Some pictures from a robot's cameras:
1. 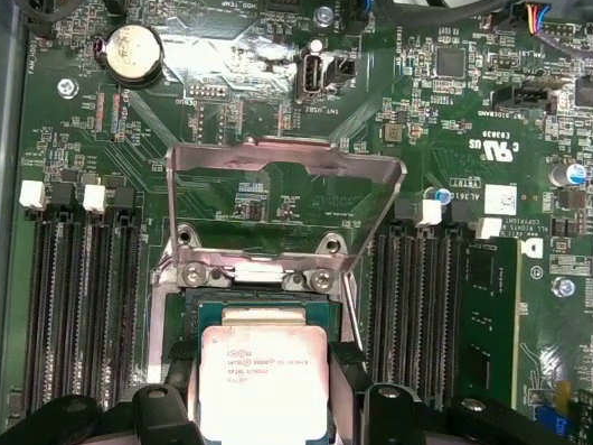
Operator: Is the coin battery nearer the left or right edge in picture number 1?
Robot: left
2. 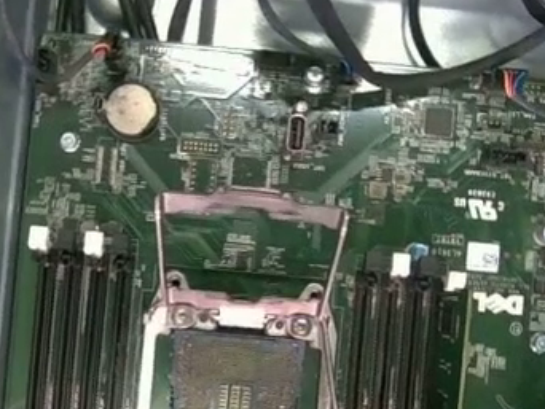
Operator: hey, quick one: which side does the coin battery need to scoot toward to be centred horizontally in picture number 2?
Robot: right
